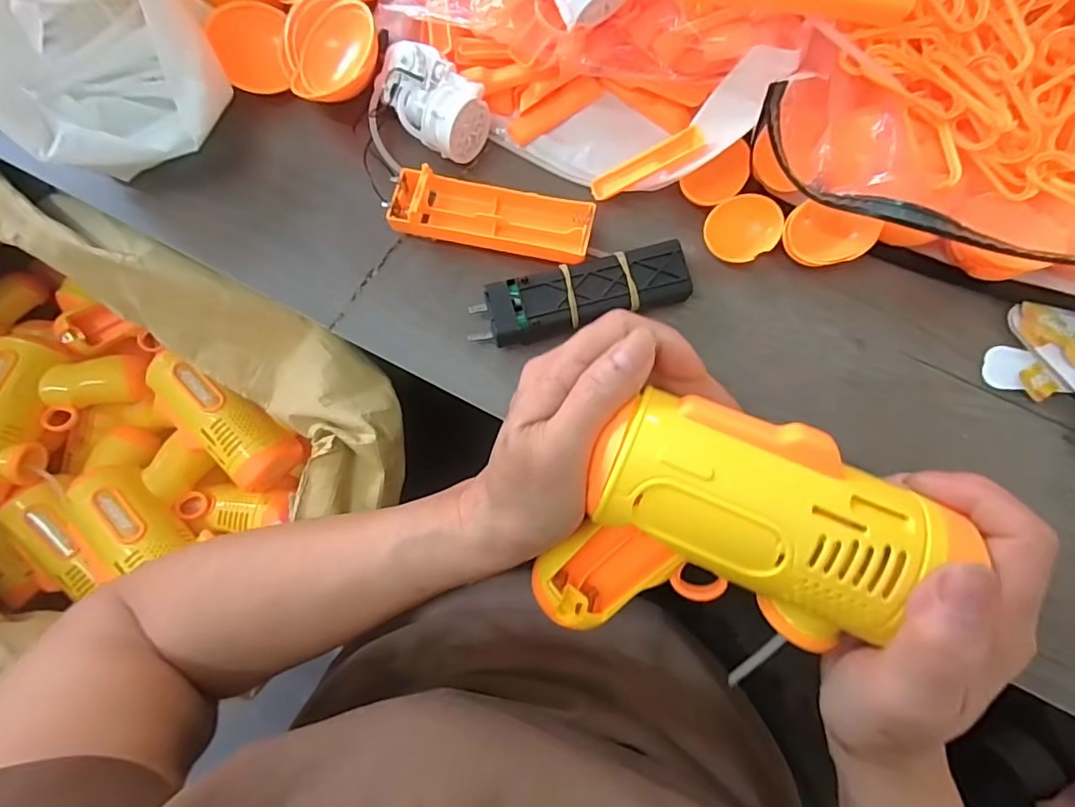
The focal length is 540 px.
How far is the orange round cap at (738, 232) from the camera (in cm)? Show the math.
Edges: (702, 228), (784, 228)
True span: about 4.4 cm
Span in the image = 784 - 702 = 82 px
Distance from the camera = focal length * true span / span in the image = 540 * 4.4 / 82 = 29.0 cm
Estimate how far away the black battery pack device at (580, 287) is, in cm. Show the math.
Edges: (469, 335), (691, 278)
True span: about 12.4 cm
Span in the image = sqrt((691 - 469)^2 + (335 - 278)^2) = 229 px
Distance from the camera = focal length * true span / span in the image = 540 * 12.4 / 229 = 29.2 cm
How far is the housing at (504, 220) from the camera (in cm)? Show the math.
Edges: (392, 193), (590, 238)
True span: about 11.3 cm
Span in the image = sqrt((590 - 392)^2 + (238 - 193)^2) = 203 px
Distance from the camera = focal length * true span / span in the image = 540 * 11.3 / 203 = 30.1 cm
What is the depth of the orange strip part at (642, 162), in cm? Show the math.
Edges: (592, 195), (702, 133)
True span: about 7.0 cm
Span in the image = sqrt((702 - 592)^2 + (195 - 133)^2) = 126 px
Distance from the camera = focal length * true span / span in the image = 540 * 7.0 / 126 = 30.0 cm
